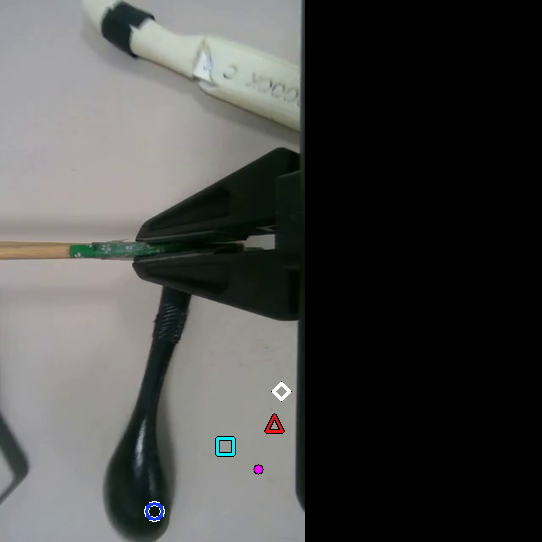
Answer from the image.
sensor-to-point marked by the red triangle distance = 16.5 cm
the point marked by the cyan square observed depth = 17.5 cm
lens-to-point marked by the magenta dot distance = 16.6 cm
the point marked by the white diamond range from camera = 16.6 cm
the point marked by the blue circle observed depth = 15.3 cm
